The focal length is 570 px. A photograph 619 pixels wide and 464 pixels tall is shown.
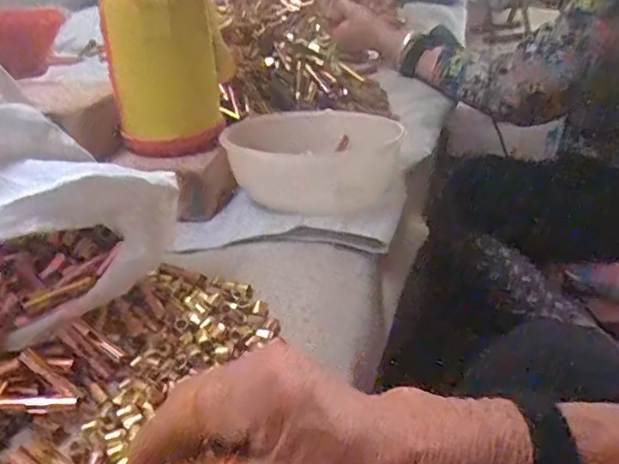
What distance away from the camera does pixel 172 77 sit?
18.58 inches

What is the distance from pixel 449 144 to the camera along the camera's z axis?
859 millimetres

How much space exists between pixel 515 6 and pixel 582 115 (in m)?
0.316

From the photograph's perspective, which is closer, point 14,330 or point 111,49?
point 14,330

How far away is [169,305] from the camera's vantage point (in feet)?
1.277

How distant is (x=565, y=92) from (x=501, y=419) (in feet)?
1.826

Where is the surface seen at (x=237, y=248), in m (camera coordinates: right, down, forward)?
(-0.057, 0.013, 0.449)

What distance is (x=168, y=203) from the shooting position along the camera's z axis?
1.263 ft

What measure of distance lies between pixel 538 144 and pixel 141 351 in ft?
2.093

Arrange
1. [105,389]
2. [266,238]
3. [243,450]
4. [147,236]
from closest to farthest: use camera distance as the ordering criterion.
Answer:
[243,450], [105,389], [147,236], [266,238]

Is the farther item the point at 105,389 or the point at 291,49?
the point at 291,49

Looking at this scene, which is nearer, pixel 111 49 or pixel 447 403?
pixel 447 403

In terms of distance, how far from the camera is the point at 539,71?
68.1 cm

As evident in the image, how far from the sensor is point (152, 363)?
0.356 metres

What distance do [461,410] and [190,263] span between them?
0.246 m

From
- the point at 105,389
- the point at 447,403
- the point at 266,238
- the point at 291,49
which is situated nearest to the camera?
the point at 447,403

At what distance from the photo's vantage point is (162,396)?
332mm

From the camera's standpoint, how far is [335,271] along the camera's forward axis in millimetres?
420

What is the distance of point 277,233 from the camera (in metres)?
0.451

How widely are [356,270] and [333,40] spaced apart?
55.2 cm

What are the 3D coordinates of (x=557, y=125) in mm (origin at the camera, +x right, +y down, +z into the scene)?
(329, -142, 759)

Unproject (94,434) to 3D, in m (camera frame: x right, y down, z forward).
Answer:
(-0.118, 0.111, 0.314)

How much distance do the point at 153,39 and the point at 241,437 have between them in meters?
0.343
